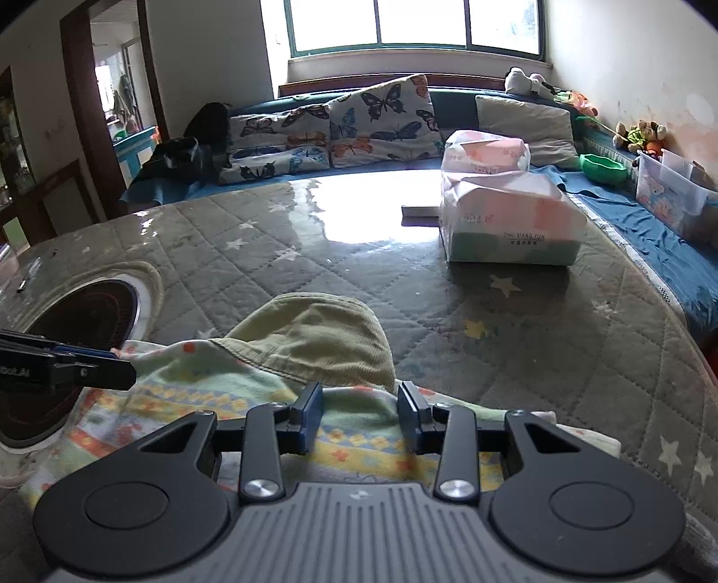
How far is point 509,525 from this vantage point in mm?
44

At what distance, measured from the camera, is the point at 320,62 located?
6.404 feet

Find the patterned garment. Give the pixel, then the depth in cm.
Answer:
[188,395], 16.5 cm

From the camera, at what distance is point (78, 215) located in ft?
6.650

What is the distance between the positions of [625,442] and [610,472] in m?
0.135

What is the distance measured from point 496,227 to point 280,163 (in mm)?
1513

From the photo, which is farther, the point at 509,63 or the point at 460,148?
the point at 509,63

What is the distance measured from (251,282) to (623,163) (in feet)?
6.047

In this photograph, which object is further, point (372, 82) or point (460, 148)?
point (372, 82)

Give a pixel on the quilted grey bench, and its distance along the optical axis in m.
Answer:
(515,340), 0.204 m

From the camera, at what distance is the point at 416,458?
133 millimetres

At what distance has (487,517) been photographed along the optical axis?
1.92 inches

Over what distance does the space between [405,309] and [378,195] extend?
21.8 centimetres

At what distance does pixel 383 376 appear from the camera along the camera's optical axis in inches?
6.76

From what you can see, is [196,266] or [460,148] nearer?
[196,266]

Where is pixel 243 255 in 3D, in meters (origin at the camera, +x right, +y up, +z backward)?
(-0.115, 0.055, -0.318)

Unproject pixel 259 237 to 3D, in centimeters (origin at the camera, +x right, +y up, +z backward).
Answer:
(-10.7, 8.0, -34.6)

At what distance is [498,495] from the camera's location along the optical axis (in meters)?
0.052

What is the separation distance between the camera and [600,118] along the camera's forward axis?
145.0 cm
